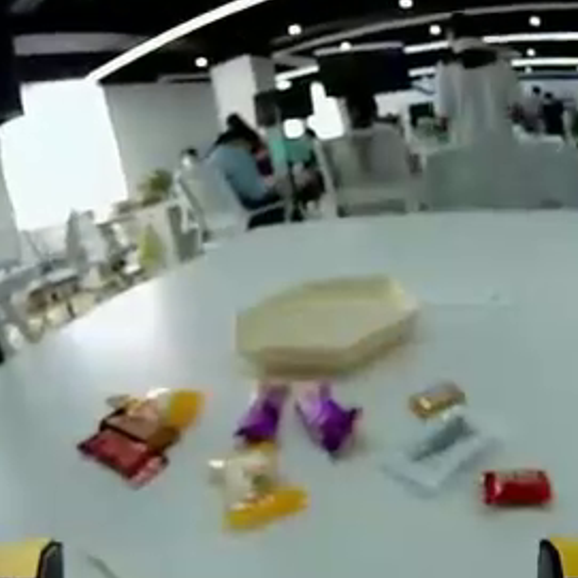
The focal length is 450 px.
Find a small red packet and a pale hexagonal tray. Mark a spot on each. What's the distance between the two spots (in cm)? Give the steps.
Small red packet: at (504, 489), depth: about 23.0 cm
Pale hexagonal tray: at (320, 329), depth: about 50.9 cm
Gap across the image: about 13.5 cm
Depth gap = 50.9 - 23.0 = 27.9 cm
Total distance = sqrt(gap across the image^2 + depth gap^2) = sqrt(13.5^2 + 27.9^2) = 31.0 cm
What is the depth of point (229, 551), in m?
0.24
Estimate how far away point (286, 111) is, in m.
3.71
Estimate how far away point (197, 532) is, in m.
0.26
